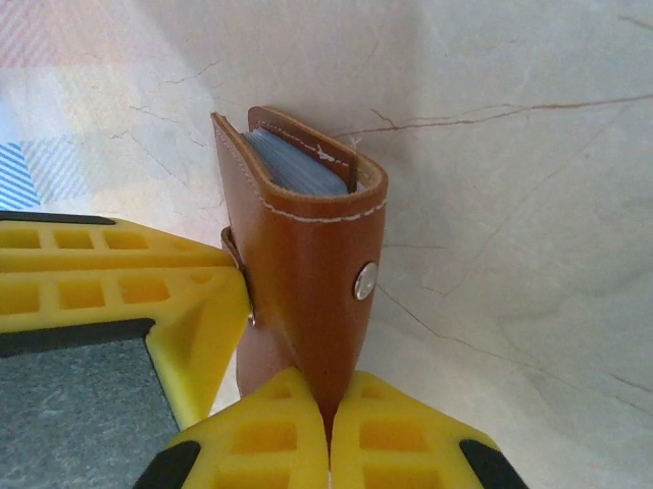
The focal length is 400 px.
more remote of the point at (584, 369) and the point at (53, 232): the point at (53, 232)
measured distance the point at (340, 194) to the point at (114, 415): 0.061 metres
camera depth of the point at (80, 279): 0.083 metres
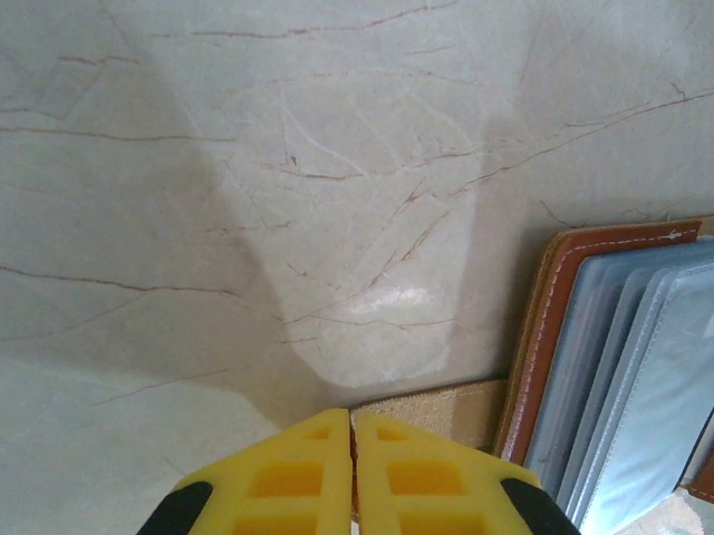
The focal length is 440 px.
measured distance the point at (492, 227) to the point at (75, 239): 0.080 metres
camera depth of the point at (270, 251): 0.080 metres
